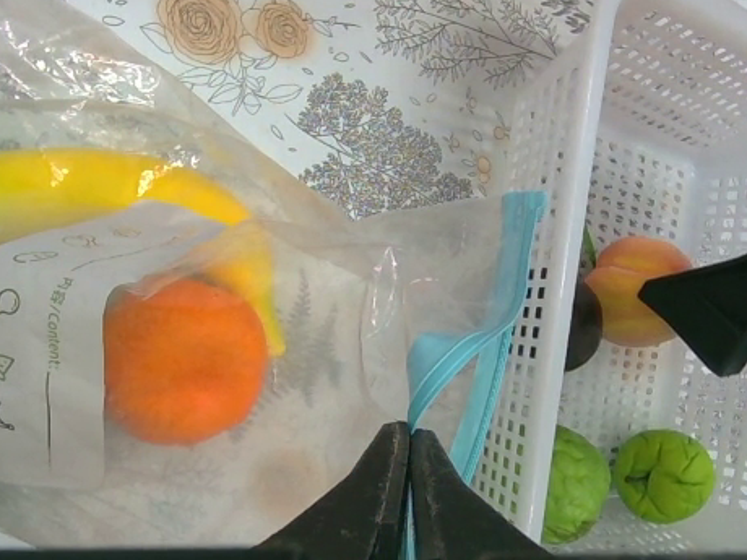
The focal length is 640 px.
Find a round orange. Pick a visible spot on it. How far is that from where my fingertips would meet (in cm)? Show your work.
Where the fingertips would meet: at (408, 442), depth ≈ 14.9 cm
Round orange: at (187, 349), depth ≈ 25.6 cm
Forward = object depth - fingertip depth = 25.6 - 14.9 = 10.7 cm
Right of the fingertips ≈ -9.0 cm
Down from the fingertips ≈ -2.4 cm
Straight-line distance = √(forward² + right² + down²) = √(10.7² + (-9.0)² + (-2.4)²) = 14.2 cm
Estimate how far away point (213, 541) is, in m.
0.33
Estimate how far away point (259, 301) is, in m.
0.30
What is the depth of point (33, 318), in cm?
18.9
